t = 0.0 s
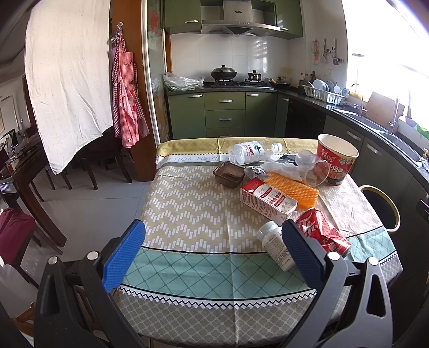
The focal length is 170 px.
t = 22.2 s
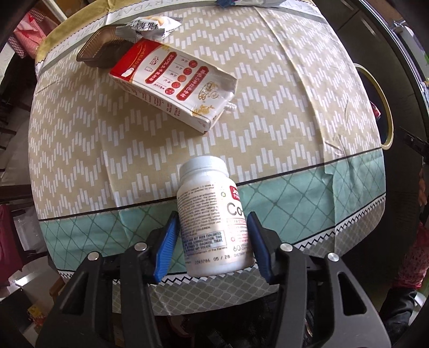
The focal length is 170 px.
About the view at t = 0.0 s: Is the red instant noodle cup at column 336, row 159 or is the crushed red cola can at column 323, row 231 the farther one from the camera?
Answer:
the red instant noodle cup
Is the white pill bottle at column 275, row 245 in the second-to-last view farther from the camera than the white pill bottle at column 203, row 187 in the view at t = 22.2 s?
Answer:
yes
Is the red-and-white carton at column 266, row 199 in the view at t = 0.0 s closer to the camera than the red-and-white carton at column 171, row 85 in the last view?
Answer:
no
